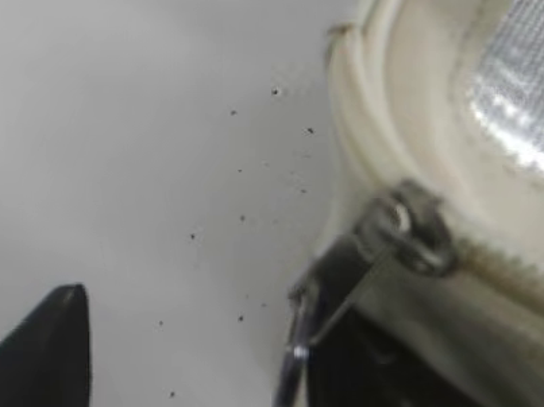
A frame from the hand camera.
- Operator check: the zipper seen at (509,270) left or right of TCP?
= right
